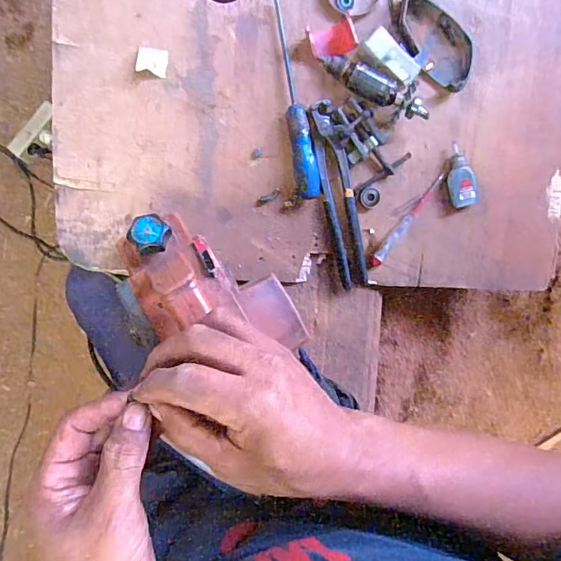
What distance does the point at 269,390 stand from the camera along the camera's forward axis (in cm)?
25.6

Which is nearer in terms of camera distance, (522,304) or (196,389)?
(196,389)

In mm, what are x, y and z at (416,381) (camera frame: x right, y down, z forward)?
(211, 158, 715)

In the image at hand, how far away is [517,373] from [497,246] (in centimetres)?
24.1

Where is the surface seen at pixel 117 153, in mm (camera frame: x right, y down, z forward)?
(-188, -146, 524)

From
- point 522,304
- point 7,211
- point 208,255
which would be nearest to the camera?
point 208,255

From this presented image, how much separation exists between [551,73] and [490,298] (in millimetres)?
315

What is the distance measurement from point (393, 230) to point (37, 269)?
102.5cm

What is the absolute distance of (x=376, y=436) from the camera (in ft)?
1.031

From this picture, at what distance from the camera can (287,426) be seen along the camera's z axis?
26.0 centimetres

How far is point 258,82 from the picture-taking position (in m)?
0.538

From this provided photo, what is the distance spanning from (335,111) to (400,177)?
115 mm

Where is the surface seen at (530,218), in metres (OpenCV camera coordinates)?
(0.326, -0.080, 0.605)

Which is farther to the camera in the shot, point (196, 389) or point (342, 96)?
point (342, 96)

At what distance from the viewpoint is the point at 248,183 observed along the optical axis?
1.811 ft

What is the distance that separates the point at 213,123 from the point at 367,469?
16.27 inches

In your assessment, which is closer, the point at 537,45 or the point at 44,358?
the point at 537,45

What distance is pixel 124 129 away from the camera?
525mm

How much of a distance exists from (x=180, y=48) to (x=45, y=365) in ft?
3.393

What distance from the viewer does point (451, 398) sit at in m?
0.732

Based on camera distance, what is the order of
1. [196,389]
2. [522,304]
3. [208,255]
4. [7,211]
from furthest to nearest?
1. [7,211]
2. [522,304]
3. [208,255]
4. [196,389]

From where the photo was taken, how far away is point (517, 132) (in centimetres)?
59.0

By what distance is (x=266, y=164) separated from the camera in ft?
1.804
